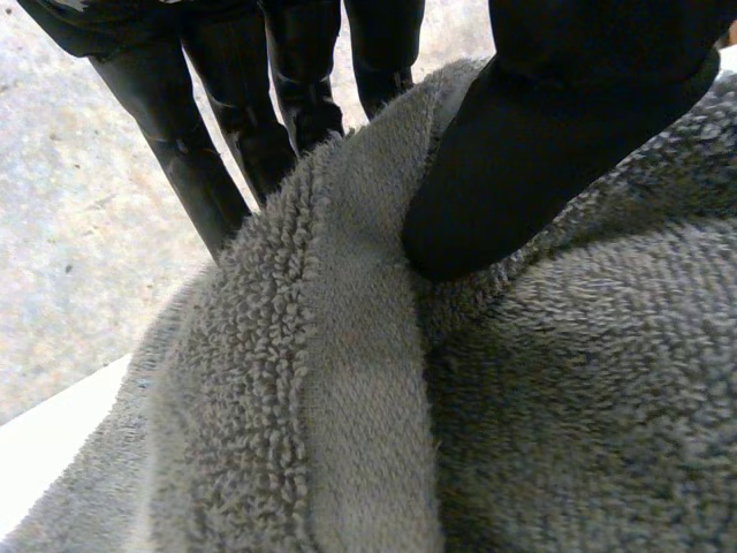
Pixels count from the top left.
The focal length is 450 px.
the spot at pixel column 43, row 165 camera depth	41.2 cm.
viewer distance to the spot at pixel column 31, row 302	41.2 cm.
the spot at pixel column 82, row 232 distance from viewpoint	43.0 cm.
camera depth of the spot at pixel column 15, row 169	40.2 cm.
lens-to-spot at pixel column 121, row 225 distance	44.7 cm.
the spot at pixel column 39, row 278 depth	41.5 cm.
